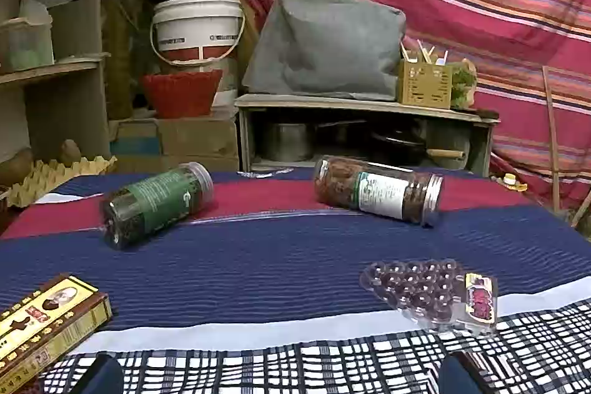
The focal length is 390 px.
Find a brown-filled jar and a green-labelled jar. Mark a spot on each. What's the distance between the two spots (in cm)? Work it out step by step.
Brown-filled jar: pixel (378, 192), depth ≈ 41.9 cm
Green-labelled jar: pixel (157, 211), depth ≈ 38.7 cm
Difference across the image ≈ 23.8 cm
Depth difference = 41.9 - 38.7 = 3.2 cm
Total distance = sqrt(difference across the image^2 + depth difference^2) = sqrt(23.8^2 + 3.2^2) = 24.0 cm
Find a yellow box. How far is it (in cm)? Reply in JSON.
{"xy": [35, 336], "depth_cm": 22.3}
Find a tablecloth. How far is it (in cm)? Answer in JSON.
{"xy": [267, 252], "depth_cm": 36.7}
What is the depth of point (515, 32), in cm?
117.3
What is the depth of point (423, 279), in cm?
30.1
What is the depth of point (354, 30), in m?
0.983
